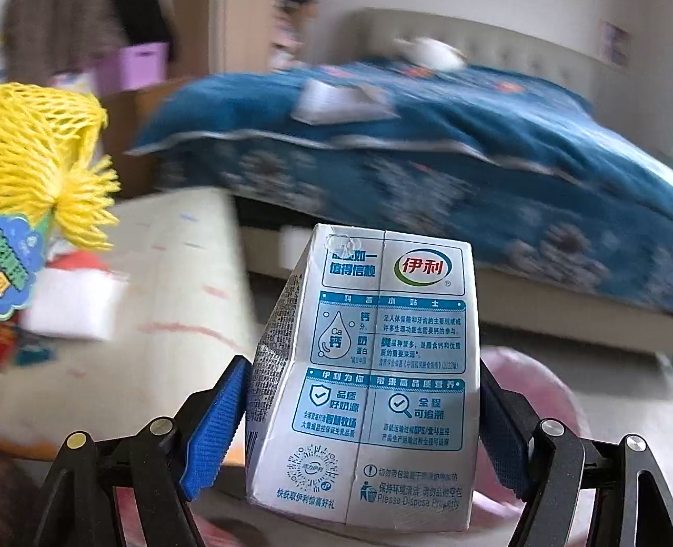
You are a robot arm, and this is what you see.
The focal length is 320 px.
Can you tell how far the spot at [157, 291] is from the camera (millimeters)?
It's roughly 321 millimeters from the lens.

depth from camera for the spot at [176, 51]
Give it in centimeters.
I'd estimate 125.7 centimeters.

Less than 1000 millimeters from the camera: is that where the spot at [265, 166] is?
yes

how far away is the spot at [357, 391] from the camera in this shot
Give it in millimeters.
95 millimeters from the camera.

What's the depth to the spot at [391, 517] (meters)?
0.072 meters.

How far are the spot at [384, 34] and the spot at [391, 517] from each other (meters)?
The distance is about 2.489 meters.

